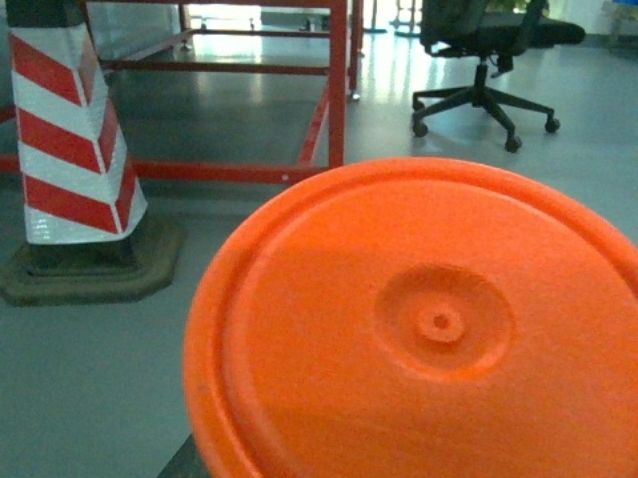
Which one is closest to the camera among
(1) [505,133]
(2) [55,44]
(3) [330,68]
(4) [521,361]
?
(4) [521,361]

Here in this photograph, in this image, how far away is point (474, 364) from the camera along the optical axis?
2.43 inches

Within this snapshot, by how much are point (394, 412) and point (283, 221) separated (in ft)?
0.088

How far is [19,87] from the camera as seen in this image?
1.037m

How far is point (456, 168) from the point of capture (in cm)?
6.8

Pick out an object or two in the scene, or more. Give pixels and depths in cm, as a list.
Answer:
- orange round capacitor (449, 365): 6.2 cm

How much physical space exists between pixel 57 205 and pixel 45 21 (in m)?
0.344

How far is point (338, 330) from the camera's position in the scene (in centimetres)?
6.4

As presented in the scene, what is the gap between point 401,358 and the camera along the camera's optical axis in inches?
2.49

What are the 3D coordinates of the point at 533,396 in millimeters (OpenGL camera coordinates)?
(25, -18, -61)

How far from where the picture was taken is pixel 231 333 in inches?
2.50

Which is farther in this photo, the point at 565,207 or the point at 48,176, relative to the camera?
the point at 48,176

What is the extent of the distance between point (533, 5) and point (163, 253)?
1.535 m

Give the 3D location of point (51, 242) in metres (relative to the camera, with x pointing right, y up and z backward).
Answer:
(-0.558, -0.009, -1.132)

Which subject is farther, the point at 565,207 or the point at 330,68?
the point at 330,68

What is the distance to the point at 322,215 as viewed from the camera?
0.065 meters

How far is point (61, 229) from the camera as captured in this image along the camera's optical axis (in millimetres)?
1126
